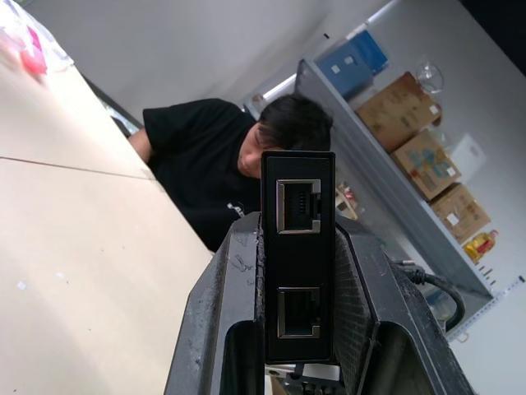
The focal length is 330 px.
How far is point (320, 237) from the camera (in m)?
0.083
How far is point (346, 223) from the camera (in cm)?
8.4
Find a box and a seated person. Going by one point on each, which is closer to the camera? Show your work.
Box: pixel (298, 256), depth ≈ 8.3 cm
Seated person: pixel (205, 157), depth ≈ 87.7 cm
Comparison: 8.3 < 87.7
Closer to the camera: box
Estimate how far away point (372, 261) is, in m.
0.070
